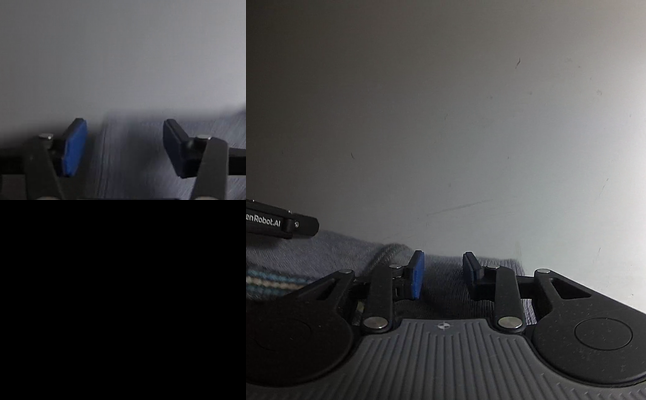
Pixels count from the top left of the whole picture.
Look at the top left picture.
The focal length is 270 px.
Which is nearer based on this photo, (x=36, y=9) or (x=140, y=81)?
(x=36, y=9)

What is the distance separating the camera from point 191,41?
0.698 feet

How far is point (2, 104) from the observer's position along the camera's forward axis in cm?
22.4

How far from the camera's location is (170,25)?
0.203 m

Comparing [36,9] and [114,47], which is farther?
[114,47]

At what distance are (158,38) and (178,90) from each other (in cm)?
5.1

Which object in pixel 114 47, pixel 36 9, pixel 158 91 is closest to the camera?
pixel 36 9

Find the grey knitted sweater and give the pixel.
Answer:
(131,166)

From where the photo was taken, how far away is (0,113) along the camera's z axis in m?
0.228

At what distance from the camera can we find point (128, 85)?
0.225m

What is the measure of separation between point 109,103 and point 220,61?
0.102 m

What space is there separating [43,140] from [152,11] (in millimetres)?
135

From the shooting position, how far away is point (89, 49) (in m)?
0.206

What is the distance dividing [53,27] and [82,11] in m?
0.025

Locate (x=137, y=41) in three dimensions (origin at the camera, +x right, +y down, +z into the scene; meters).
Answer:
(0.011, -0.045, 0.207)

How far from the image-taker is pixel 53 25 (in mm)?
193

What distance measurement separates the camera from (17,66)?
207 millimetres

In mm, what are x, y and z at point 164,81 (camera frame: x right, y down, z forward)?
(35, -15, 228)
